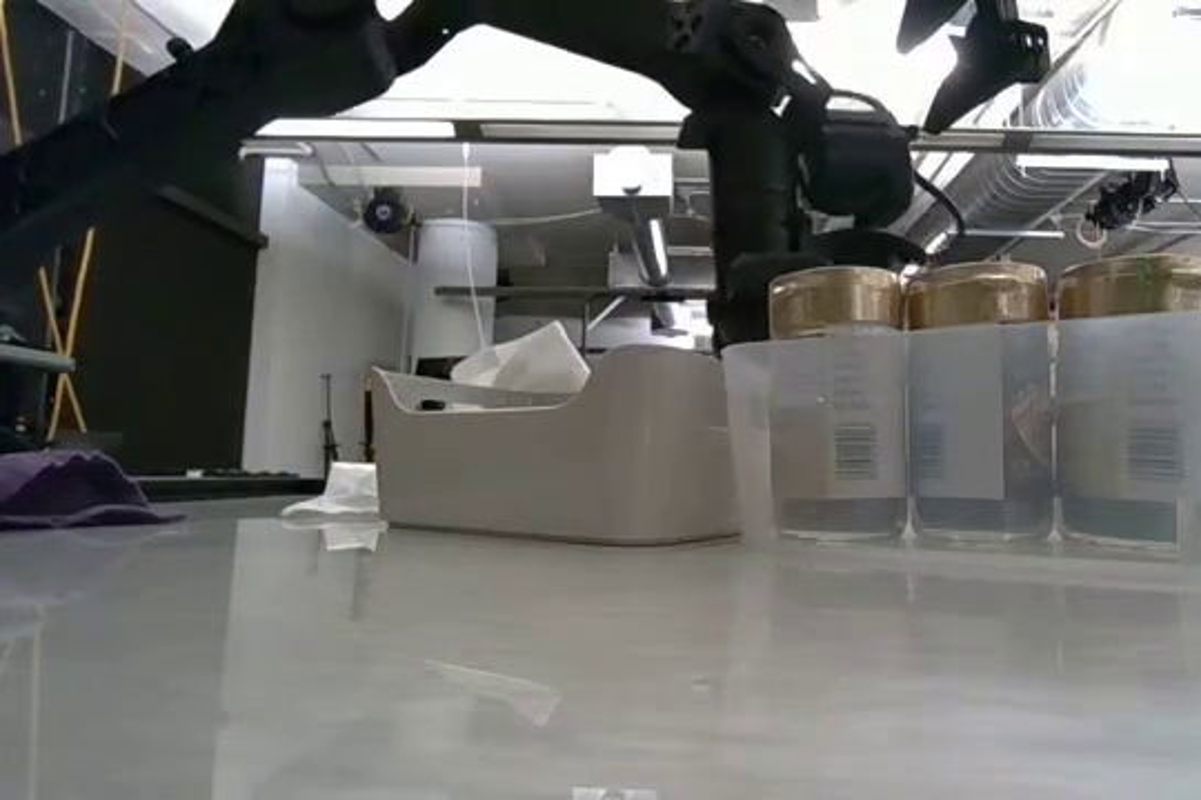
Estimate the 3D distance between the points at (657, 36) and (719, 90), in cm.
5.0
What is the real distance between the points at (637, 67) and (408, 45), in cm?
15.0
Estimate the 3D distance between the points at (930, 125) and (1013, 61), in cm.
6.2
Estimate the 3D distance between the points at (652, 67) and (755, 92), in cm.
7.0
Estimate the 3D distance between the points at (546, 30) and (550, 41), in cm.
1.1
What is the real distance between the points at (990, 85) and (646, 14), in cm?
22.0
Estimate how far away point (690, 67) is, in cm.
45.9
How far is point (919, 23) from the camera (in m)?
0.389
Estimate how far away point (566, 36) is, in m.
0.463
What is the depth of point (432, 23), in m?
0.469
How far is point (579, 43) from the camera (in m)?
0.467
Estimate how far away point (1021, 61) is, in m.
0.451
